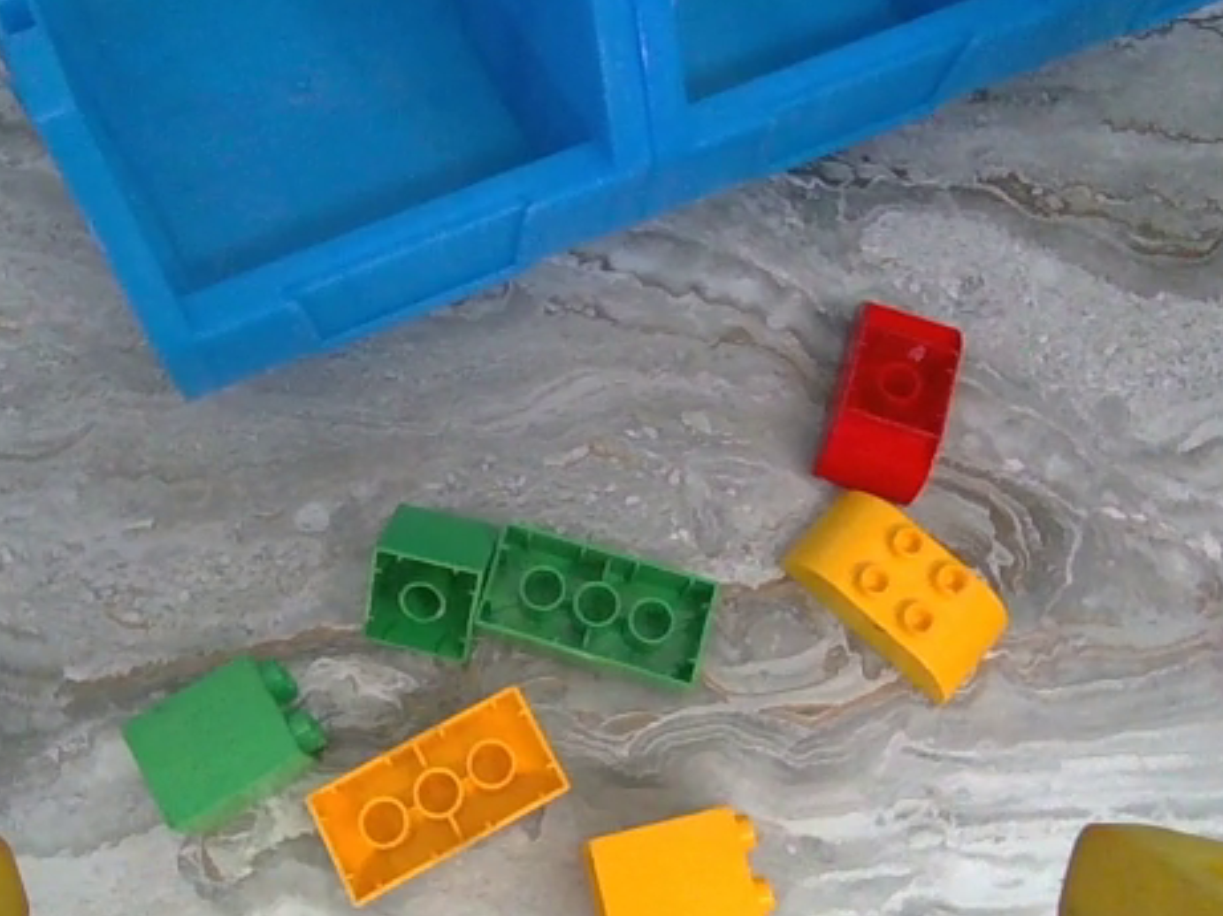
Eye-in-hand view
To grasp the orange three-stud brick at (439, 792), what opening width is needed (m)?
It measures about 0.032 metres.
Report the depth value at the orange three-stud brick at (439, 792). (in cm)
It's roughly 28.2 centimetres from the lens.
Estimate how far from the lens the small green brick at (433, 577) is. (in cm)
The small green brick at (433, 577) sits about 29.6 centimetres away.
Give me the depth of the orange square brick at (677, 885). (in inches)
It's 10.3 inches away.
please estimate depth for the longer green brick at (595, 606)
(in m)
The longer green brick at (595, 606) sits about 0.304 metres away.
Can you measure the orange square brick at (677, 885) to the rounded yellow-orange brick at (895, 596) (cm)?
They're about 10.5 centimetres apart.
